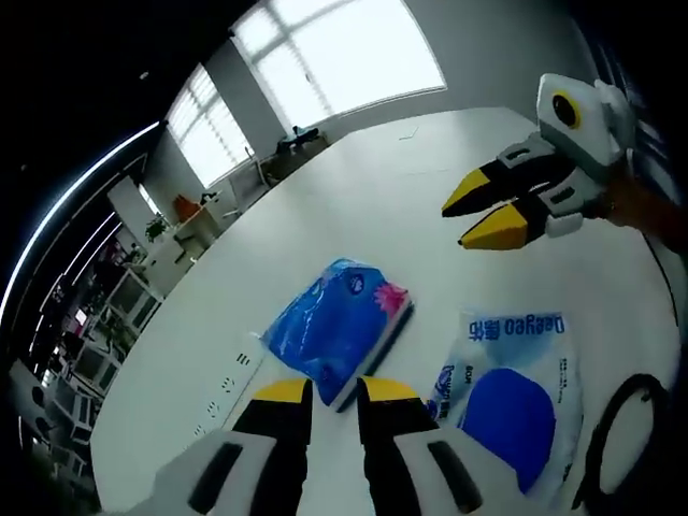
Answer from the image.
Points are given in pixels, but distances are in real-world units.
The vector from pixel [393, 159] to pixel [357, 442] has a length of 68.1 cm.
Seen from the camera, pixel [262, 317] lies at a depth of 32.5 cm.
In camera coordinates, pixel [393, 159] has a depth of 61.4 cm.
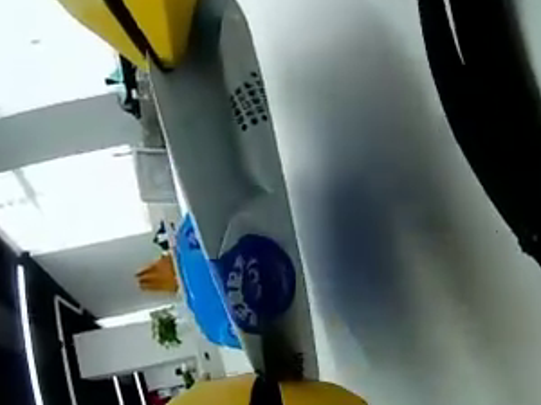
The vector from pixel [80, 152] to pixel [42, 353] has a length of 262.8 cm.
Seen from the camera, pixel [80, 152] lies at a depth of 330.1 cm.
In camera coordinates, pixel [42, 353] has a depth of 383.9 cm.
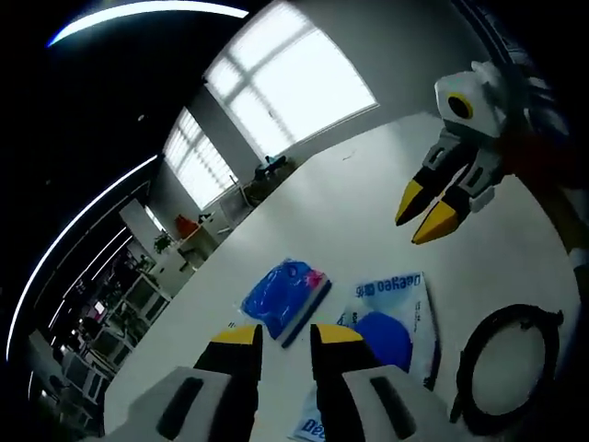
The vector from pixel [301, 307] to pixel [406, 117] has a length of 153.2 cm.
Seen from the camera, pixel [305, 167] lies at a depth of 138.3 cm.
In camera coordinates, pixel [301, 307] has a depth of 27.2 cm.
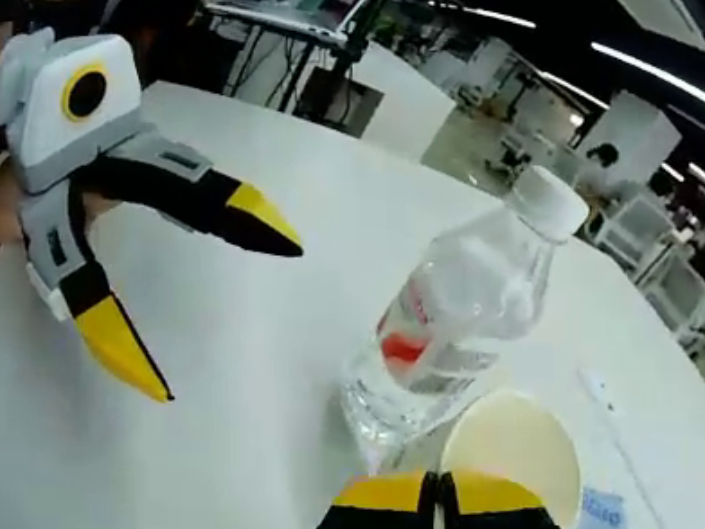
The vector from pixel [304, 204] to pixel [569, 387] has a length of 34.6 cm.
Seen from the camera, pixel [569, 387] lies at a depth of 34.5 cm.
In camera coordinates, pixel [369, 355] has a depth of 20.4 cm.
